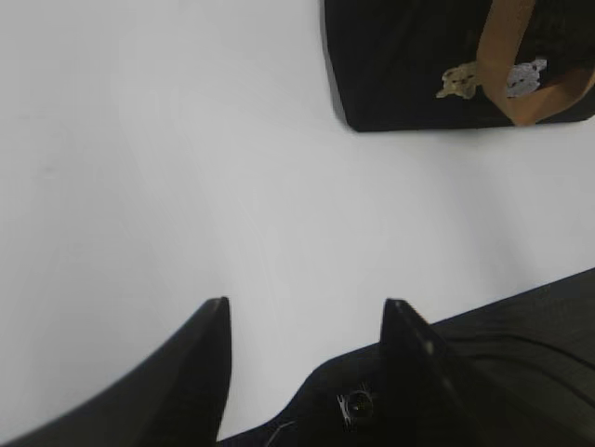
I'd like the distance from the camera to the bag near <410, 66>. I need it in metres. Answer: About 0.299 metres.
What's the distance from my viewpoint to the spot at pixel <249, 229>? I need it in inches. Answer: Approximately 13.4 inches.
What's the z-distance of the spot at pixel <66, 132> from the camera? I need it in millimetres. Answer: The depth is 340 millimetres.
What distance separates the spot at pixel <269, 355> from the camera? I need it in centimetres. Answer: Maybe 31.3 centimetres.
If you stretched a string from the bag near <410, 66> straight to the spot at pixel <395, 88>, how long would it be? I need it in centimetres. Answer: It's about 2.4 centimetres.
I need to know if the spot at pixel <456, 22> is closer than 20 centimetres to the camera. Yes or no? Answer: no
